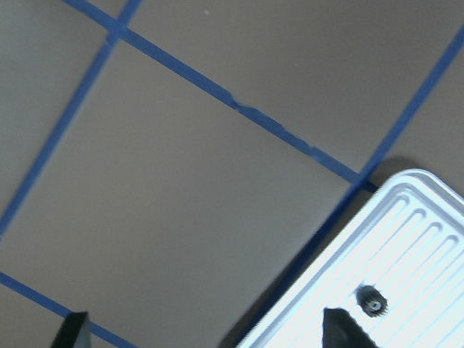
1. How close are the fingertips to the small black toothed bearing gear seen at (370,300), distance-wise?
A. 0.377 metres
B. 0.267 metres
B. 0.267 metres
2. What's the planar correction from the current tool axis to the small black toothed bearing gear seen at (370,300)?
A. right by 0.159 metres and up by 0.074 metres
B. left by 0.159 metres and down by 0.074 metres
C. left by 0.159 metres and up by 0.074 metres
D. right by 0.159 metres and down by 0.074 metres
D. right by 0.159 metres and down by 0.074 metres
